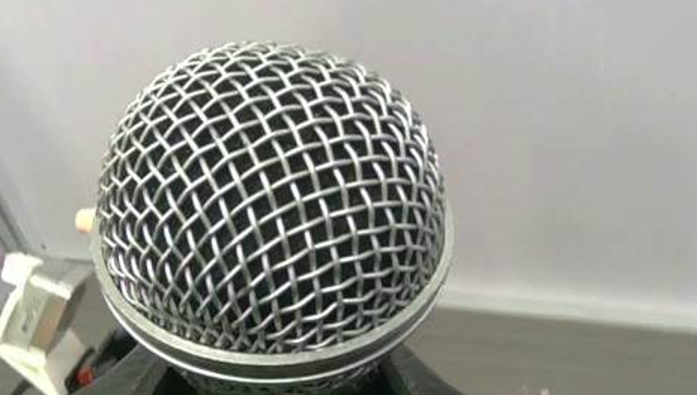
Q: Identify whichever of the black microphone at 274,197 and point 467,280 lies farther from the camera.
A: point 467,280
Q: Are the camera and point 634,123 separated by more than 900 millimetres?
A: no
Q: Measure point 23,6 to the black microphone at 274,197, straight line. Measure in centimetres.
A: roughly 76.7 centimetres
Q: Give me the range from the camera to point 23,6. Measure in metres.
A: roughly 0.723 metres
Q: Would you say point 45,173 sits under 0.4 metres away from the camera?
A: no
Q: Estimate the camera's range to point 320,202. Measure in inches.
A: roughly 3.2 inches
